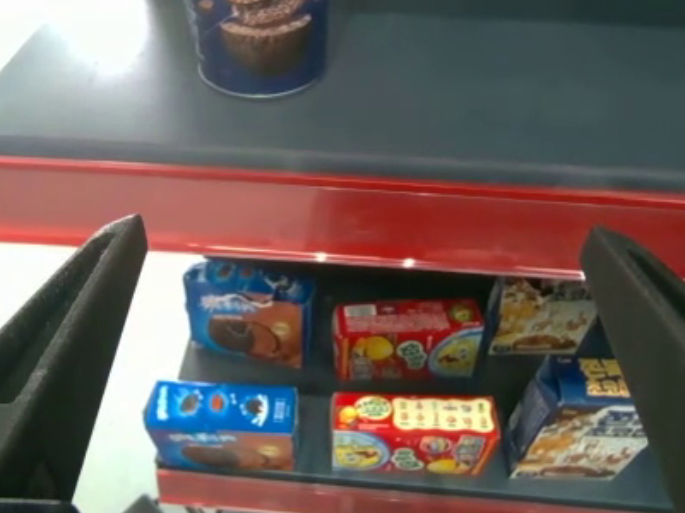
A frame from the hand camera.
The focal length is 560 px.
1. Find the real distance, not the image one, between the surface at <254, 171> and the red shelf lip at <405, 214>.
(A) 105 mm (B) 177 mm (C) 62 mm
C
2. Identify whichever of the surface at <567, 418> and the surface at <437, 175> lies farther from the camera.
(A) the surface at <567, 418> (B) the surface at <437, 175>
A
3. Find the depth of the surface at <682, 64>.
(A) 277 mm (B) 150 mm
A
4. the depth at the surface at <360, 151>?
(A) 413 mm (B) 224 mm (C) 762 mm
B
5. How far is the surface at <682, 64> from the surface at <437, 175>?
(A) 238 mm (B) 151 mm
B
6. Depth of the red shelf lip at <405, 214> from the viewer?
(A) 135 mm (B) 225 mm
B
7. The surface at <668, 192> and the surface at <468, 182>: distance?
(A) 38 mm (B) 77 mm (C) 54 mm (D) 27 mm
B
